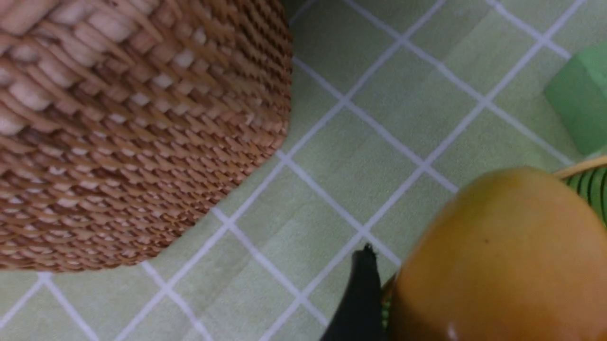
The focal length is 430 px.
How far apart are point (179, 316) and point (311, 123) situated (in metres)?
0.111

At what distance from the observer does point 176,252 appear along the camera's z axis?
0.207m

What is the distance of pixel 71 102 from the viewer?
11.1 centimetres

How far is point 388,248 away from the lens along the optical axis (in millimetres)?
193

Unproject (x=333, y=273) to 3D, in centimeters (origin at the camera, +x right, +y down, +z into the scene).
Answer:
(0.9, 4.3, 19.4)

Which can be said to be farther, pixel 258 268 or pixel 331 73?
pixel 331 73

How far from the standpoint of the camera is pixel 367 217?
0.198m

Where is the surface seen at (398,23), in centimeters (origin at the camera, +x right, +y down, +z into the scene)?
(4.4, -8.0, 22.3)

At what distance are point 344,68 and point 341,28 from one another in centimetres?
2.4

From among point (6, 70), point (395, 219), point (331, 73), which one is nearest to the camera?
point (6, 70)

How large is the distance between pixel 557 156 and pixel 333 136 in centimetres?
10.1

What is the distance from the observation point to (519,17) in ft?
0.701

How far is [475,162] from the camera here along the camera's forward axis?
198 mm

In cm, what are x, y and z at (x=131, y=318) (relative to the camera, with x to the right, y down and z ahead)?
(-8.5, 6.5, 20.2)

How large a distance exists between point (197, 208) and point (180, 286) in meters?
0.038

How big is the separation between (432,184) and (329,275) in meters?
0.063

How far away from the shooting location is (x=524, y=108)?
0.200 m

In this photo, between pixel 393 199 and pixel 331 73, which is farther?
pixel 331 73

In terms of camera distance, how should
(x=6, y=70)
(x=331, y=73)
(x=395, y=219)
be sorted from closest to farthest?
(x=6, y=70) < (x=395, y=219) < (x=331, y=73)

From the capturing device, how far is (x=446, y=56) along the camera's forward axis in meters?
0.214

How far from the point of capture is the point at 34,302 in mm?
210

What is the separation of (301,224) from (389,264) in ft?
0.145

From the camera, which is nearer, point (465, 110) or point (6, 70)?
point (6, 70)
